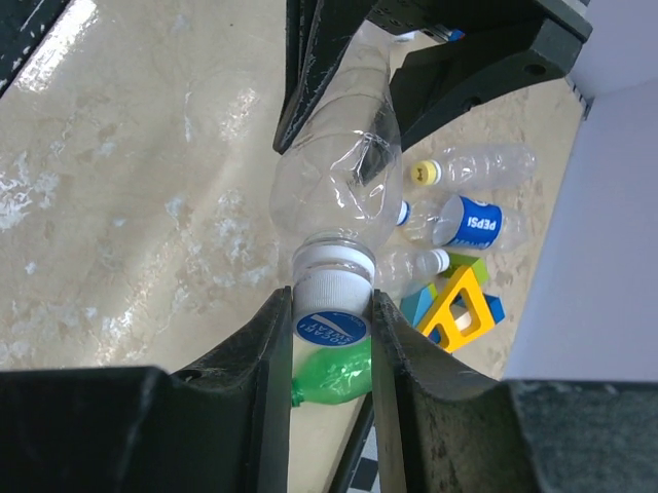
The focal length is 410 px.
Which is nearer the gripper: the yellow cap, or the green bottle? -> The closer one is the green bottle.
